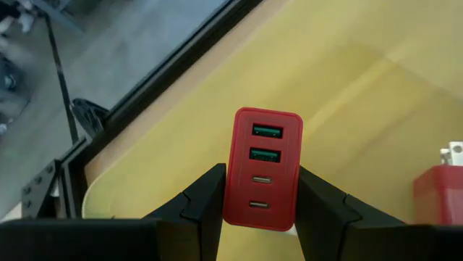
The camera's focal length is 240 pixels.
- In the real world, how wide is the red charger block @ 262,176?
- 1.1 inches.
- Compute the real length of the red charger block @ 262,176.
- 1.8 inches.
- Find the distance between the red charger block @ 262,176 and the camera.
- 3.5 inches.
